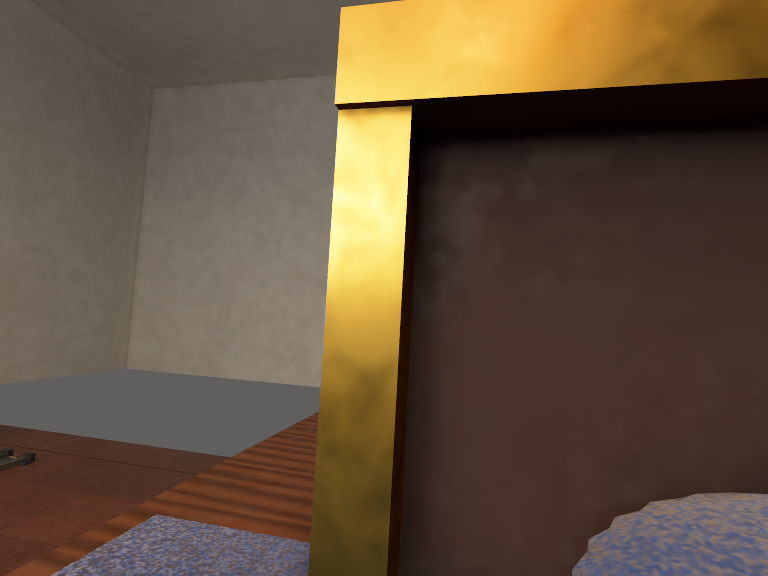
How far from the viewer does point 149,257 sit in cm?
784.1

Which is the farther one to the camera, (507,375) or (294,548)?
(294,548)

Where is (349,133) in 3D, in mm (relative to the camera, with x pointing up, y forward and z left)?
(124, 348, 28)

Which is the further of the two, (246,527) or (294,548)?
(246,527)

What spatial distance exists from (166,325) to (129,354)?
902 millimetres

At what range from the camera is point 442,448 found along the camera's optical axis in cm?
36.1

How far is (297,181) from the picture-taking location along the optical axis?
7.31 metres

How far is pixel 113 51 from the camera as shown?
275.55 inches

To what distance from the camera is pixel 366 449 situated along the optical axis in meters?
0.32

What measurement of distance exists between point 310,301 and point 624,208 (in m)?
6.88

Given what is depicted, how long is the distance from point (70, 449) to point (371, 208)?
406.7 cm

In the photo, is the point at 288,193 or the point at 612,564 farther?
the point at 288,193

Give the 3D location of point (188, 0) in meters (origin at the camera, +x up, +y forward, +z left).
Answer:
(3.795, 5.743, 2.581)

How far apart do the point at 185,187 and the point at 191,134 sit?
97.7 cm

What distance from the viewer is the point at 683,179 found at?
1.105ft

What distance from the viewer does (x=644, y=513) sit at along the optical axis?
270 millimetres

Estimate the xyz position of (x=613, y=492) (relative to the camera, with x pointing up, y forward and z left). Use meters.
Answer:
(-0.155, 0.330, -0.174)

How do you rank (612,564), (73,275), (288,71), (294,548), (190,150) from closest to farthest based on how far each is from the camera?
(612,564) → (294,548) → (73,275) → (288,71) → (190,150)

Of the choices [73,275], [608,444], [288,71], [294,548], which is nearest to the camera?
[608,444]

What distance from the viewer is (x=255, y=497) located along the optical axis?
0.79 meters

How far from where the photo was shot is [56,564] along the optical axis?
1.812 feet

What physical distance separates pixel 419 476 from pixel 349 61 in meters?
0.34

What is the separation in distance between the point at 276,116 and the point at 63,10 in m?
3.12
